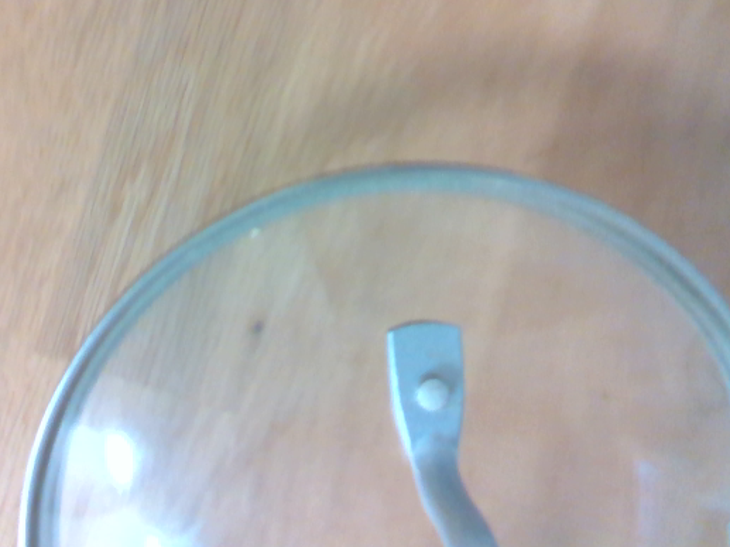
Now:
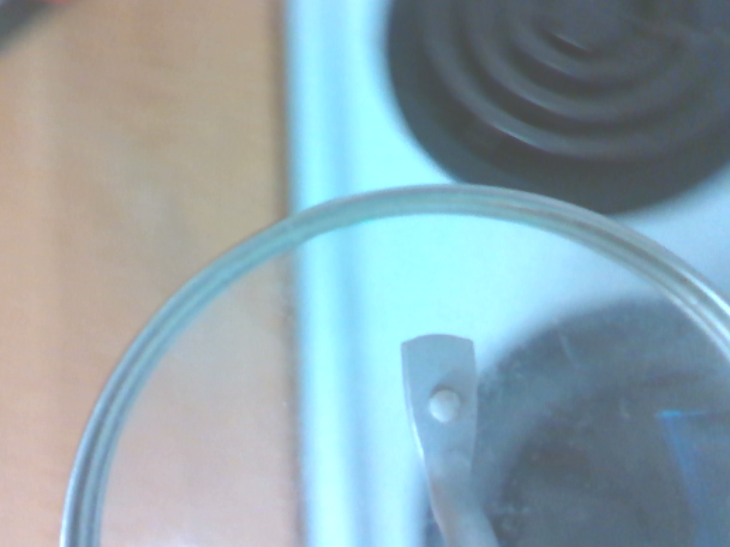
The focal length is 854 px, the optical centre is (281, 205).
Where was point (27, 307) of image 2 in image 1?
[438, 303]
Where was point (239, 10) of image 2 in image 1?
out of view
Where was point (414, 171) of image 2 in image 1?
out of view
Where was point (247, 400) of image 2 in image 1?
out of view
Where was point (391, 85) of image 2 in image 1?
out of view
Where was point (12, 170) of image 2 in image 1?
[495, 56]
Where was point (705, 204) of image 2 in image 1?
out of view
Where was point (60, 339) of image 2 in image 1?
[474, 382]
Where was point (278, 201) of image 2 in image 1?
out of view
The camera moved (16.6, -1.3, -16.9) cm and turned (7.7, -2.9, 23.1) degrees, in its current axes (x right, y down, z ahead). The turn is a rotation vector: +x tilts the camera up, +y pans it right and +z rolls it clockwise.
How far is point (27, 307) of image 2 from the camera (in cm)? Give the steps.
In image 1: (438, 303)
Lens distortion: small
Corrected for the turn = (438, 303) rotated by (-7.7, 2.9, -23.1) degrees = (536, 339)
Parallax in x = 536 − 27 = 509 px
Pixels from centre = 536 − 281 = 255 px
Depth = (focal length × move right − pixels from centre × move ahead) / parallax = (854 × 16.6 − 255 × (-16.9)) / 509 = (14176.4 − (-4309.5)) / 509 = 18485.9 / 509 = 36.3 cm
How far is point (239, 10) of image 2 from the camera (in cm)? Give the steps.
In image 1: out of view, so can't triangulate
Estimated depth ≈ 37.9 cm
